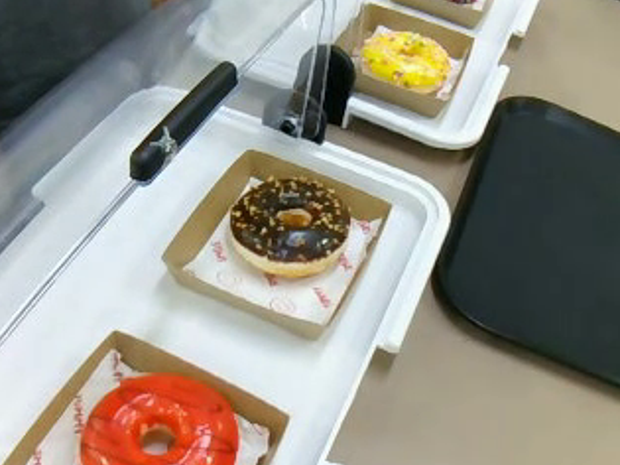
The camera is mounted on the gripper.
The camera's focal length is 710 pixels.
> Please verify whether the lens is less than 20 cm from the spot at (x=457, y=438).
nope
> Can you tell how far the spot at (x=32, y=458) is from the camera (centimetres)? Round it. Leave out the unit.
40
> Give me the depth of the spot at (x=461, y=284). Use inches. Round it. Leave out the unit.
22
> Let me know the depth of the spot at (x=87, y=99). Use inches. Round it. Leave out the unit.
16
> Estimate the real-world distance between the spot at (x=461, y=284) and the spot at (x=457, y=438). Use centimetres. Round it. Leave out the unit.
14
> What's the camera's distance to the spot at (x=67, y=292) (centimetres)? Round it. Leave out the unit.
50
